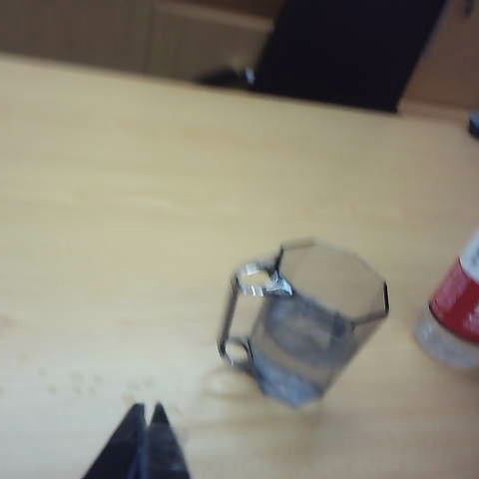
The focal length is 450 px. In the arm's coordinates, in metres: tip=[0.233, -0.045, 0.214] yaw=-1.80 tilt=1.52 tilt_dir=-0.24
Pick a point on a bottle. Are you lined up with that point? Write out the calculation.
Bottle: at (459, 326)
Spot straight below the gripper: below the picture
Offset right in the picture ≈ 0.276 m
Offset up in the picture ≈ 0.243 m
Picture right, in the arm's axes = (cos(yaw), sin(yaw)) = (cos(-1.80), sin(-1.80)) = (-0.227, -0.974)
Picture up, in the arm's axes = (-sin(yaw), cos(yaw)) = (0.974, -0.227)
Move = offset right * picture right + offset up * picture up = 0.276 * (-0.227, -0.974) + 0.243 * (0.974, -0.227) = (0.174, -0.324) m
Target = tip + move = (0.233, -0.045) + (0.174, -0.324) = (0.407, -0.369) m
Length of the move = sqrt(0.174^2 + (-0.324)^2) = 0.368 m
Lined up (within 0.02 m)? 0.368 >= 0.02, so no
